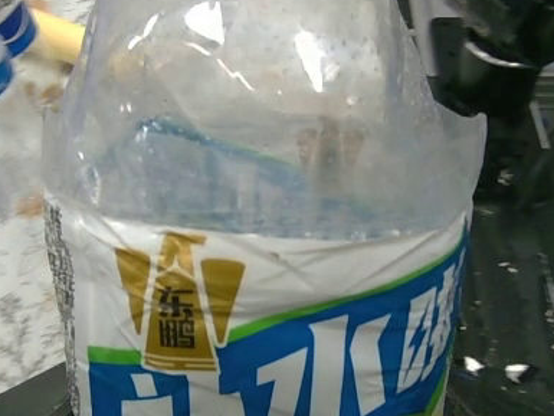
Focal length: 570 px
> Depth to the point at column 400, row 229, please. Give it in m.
roughly 0.062 m
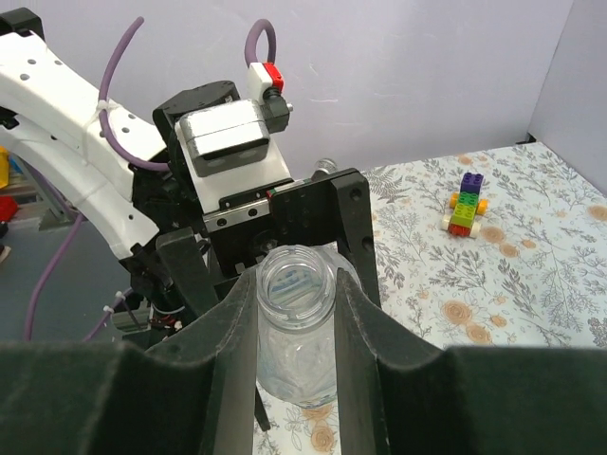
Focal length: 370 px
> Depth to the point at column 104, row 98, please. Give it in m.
roughly 0.347 m
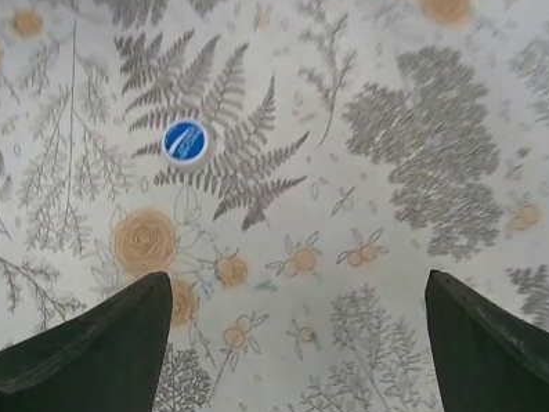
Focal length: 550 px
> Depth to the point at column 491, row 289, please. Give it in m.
roughly 0.301 m
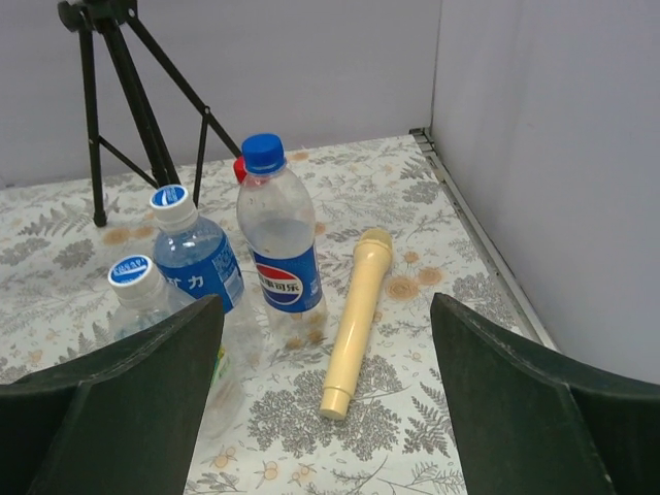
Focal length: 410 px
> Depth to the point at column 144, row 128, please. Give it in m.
roughly 0.426 m
